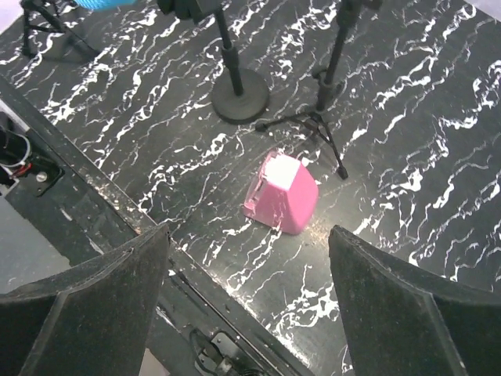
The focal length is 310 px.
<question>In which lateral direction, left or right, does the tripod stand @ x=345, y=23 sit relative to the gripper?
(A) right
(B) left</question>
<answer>(A)</answer>
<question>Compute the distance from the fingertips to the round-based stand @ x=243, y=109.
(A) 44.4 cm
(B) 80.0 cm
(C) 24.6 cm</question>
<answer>(A)</answer>
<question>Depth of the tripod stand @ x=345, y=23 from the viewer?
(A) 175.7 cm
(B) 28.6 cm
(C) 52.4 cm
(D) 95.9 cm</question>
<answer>(B)</answer>
